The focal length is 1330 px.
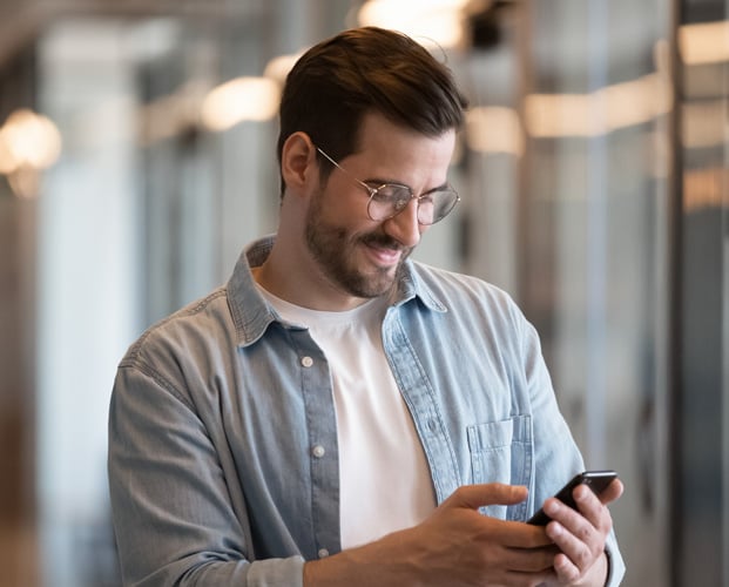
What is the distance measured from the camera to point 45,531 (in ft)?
31.2

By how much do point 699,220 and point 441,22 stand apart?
5.78 feet

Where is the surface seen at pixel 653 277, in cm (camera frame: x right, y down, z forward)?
(82, -4, 376)

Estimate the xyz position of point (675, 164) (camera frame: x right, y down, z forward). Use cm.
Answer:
(84, -35, 357)

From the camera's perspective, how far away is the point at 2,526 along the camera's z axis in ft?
32.0

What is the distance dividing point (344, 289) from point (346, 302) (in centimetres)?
9

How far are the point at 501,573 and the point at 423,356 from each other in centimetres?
43

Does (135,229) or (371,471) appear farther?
(135,229)

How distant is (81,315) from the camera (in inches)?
399

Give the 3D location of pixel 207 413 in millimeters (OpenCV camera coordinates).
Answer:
(-245, 187, 2066)

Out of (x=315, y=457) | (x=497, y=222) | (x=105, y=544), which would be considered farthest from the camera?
(x=105, y=544)

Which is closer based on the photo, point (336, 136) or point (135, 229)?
point (336, 136)

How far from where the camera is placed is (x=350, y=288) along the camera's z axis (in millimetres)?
2107

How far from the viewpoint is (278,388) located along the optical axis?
211 cm

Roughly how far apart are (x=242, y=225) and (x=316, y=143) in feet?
18.9

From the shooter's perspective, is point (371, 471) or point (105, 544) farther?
point (105, 544)

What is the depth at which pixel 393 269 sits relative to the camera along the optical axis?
6.91ft

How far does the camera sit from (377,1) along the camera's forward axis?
17.6ft

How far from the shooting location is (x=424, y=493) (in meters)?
2.09

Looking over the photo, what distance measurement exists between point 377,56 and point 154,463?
735mm

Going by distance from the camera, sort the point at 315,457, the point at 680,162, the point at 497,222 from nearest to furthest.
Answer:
the point at 315,457
the point at 680,162
the point at 497,222

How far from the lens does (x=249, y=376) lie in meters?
2.10

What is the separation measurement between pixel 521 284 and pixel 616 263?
543 millimetres
